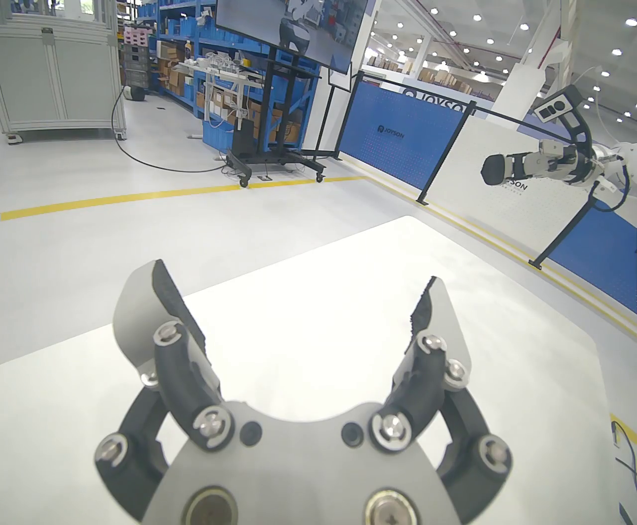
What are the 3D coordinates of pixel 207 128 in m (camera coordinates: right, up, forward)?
(-1.116, 1.600, 2.692)

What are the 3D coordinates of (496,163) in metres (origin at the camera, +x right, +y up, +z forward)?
(0.374, 0.200, 0.441)

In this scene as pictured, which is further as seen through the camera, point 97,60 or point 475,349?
point 97,60

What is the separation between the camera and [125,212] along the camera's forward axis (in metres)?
1.435

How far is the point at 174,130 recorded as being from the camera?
2898mm

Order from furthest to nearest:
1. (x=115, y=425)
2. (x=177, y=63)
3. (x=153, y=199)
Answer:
(x=177, y=63), (x=153, y=199), (x=115, y=425)

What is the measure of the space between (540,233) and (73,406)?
348.1 cm

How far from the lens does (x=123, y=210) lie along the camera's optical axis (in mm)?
1445

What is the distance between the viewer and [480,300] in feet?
1.714

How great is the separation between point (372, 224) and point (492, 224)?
1607 millimetres

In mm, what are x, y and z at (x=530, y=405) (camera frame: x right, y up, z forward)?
(347, -213, 337)

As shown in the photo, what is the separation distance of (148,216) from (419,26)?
588.9 cm

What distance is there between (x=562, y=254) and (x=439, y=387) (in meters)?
3.463

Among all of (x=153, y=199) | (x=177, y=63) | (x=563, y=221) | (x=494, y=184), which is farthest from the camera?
(x=177, y=63)

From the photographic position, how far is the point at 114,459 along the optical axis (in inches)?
2.34

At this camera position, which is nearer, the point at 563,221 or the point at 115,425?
the point at 115,425

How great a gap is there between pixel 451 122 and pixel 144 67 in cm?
489.5

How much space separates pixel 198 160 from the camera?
2344mm

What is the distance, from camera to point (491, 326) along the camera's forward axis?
1.507ft

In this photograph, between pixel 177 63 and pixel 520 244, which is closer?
pixel 520 244

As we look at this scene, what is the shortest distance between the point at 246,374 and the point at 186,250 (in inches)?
48.45

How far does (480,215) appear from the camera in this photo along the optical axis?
2709mm

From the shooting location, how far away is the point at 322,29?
191.3 centimetres
